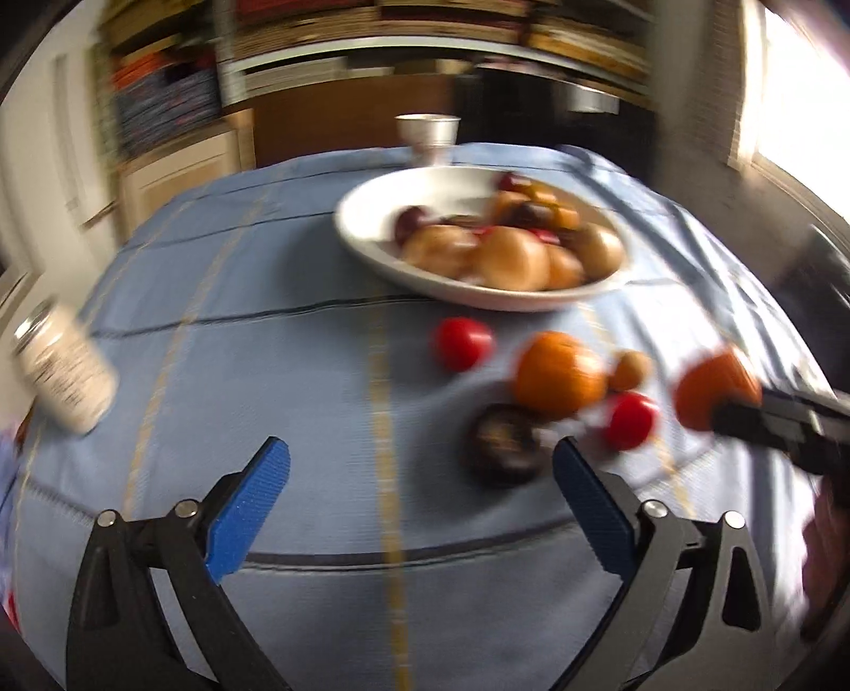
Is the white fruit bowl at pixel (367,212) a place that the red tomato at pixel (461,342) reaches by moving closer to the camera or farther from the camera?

Farther.

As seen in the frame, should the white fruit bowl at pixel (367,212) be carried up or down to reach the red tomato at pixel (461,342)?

Down.

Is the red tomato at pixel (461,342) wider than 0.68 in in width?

Yes.

